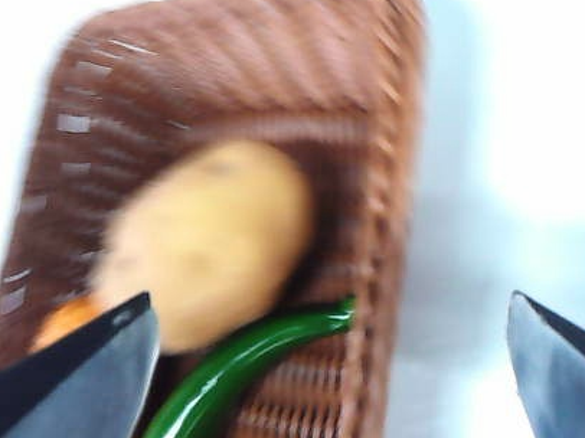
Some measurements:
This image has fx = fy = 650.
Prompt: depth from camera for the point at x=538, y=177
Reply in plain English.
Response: Maybe 25.8 cm.

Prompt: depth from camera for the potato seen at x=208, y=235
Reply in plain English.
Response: Maybe 24.3 cm.

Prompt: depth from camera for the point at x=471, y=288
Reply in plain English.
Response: Maybe 26.3 cm.

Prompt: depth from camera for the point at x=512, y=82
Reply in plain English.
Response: Maybe 27.4 cm.

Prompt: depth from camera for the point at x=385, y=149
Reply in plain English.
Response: Maybe 22.1 cm.

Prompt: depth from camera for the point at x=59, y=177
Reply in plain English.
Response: Maybe 31.8 cm.

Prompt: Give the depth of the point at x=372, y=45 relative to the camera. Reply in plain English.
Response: 25.7 cm or so.

